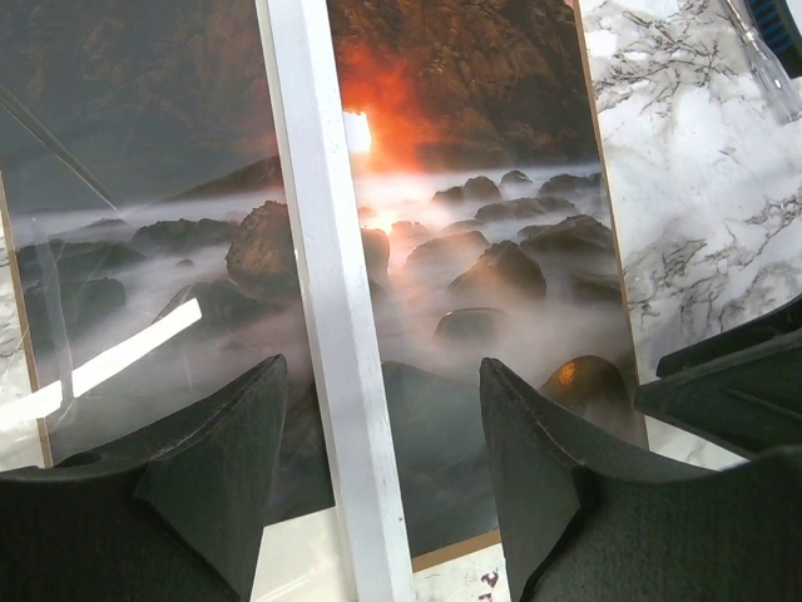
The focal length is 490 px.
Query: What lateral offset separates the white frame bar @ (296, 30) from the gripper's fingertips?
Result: left 4.6 centimeters
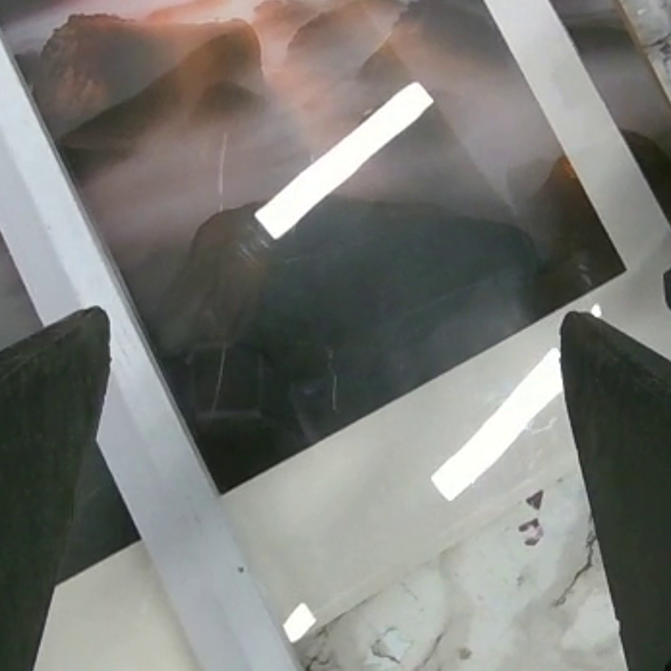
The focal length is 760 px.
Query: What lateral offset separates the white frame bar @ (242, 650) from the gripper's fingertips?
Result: left 3.2 centimeters
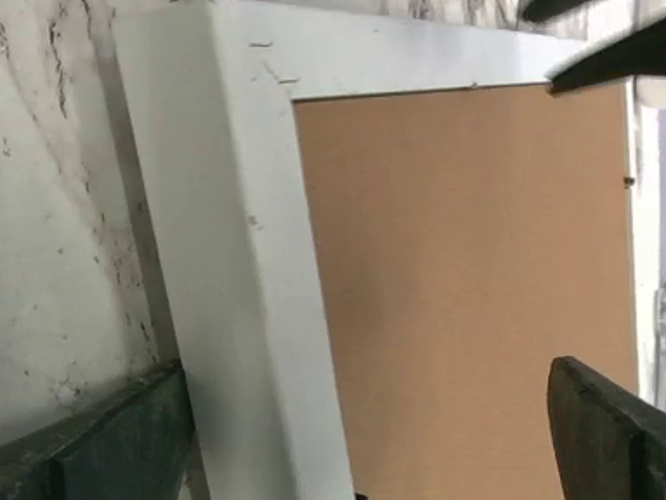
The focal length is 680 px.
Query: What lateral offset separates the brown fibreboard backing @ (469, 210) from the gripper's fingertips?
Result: right 3.2 centimeters
